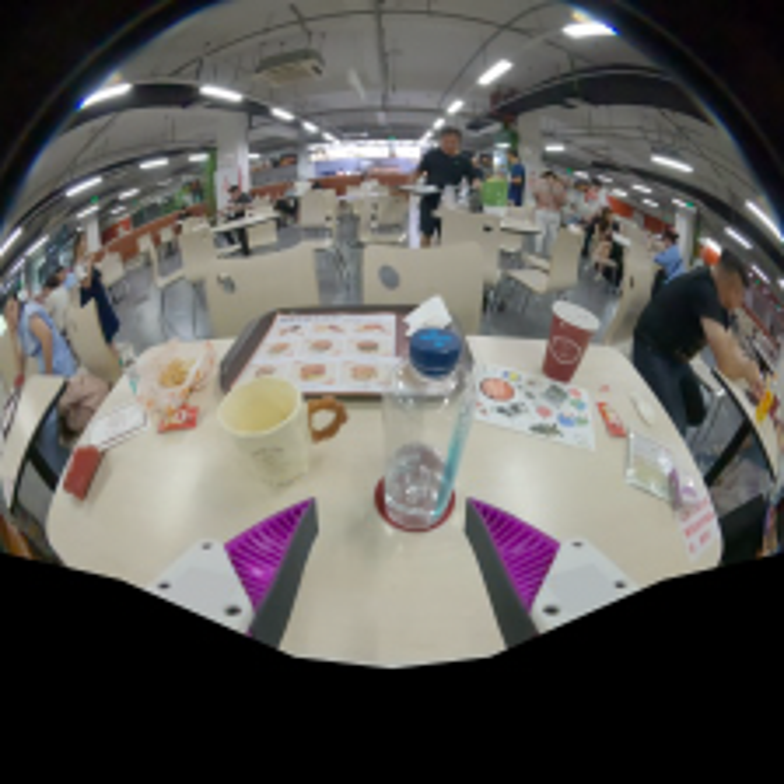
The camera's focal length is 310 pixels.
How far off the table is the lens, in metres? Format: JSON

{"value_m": 0.306}

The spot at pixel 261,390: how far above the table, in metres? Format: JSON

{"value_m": 0.089}

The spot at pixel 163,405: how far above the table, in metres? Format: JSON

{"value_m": 0.022}

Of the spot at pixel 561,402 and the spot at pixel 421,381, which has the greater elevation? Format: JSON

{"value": "spot at pixel 421,381"}

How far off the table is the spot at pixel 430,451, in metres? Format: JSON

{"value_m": 0.147}

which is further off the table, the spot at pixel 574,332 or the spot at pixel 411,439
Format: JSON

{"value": "spot at pixel 411,439"}

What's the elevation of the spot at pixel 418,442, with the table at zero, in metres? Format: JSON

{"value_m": 0.154}

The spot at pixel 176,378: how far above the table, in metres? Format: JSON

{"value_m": 0.030}

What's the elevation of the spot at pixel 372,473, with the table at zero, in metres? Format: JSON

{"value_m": 0.000}

